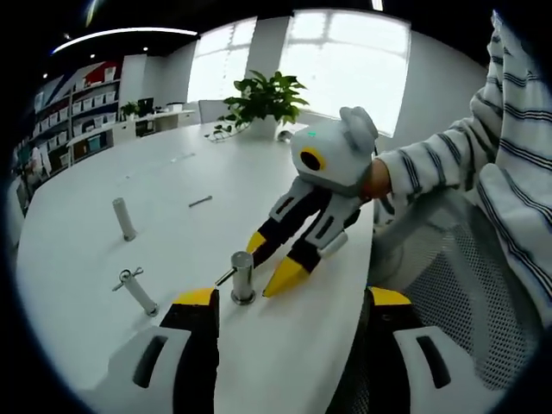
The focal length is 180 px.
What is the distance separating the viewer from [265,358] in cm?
12.9

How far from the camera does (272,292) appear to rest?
0.16m

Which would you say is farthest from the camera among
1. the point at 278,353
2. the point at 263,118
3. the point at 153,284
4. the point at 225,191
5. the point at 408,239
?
the point at 263,118

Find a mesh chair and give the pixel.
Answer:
(448, 285)

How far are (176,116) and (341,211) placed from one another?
128.60 inches

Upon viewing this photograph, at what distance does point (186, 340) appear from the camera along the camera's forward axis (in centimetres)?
5.4

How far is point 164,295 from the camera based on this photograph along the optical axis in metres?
0.16

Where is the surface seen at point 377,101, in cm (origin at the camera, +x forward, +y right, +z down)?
(182.7, 112.5, -139.6)

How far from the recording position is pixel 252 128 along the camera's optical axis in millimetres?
851

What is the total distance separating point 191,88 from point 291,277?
14.654 ft

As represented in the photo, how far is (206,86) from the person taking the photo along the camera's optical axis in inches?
110.20

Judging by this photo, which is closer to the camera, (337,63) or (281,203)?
(281,203)

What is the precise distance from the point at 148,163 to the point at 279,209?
20.00 inches

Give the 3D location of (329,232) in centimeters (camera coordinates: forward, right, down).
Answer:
(17.1, 3.9, 2.0)

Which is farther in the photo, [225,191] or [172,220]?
[225,191]

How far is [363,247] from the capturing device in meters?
0.29

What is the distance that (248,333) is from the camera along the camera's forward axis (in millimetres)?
149

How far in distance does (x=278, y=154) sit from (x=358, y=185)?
524 mm
